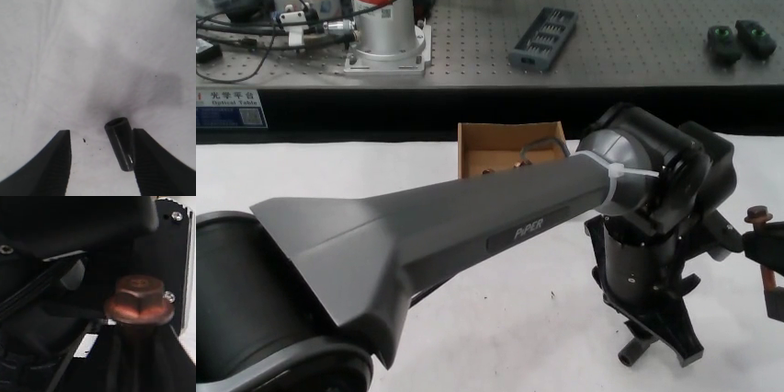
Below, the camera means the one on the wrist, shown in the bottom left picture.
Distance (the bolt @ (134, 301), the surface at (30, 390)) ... 0.099m
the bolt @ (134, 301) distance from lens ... 0.108m
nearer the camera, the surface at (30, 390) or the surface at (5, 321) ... The surface at (5, 321)
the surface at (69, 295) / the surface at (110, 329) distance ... 0.052m
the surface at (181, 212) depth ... 0.168m
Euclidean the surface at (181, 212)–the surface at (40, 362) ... 0.100m
